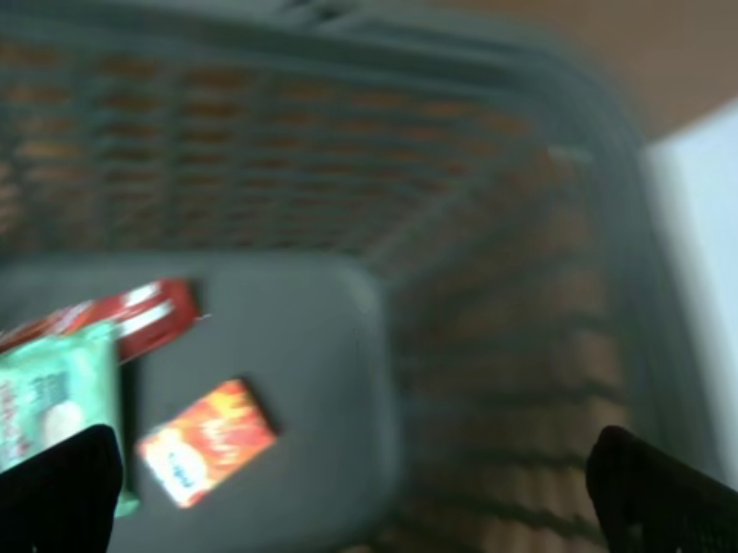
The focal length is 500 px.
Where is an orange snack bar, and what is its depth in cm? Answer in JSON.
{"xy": [205, 444], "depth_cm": 35.3}
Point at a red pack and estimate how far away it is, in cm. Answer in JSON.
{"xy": [154, 314], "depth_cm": 36.3}
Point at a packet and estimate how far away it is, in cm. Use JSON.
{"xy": [40, 386], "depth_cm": 30.5}
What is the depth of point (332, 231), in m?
0.387
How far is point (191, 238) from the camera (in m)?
0.363
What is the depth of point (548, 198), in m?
0.277
